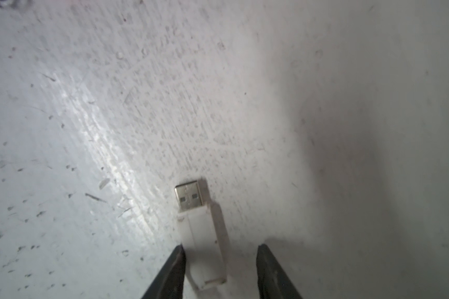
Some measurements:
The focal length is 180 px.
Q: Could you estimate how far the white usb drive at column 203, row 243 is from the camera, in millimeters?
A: Roughly 92mm.
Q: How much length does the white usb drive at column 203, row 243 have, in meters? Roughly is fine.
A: Probably 0.05m.
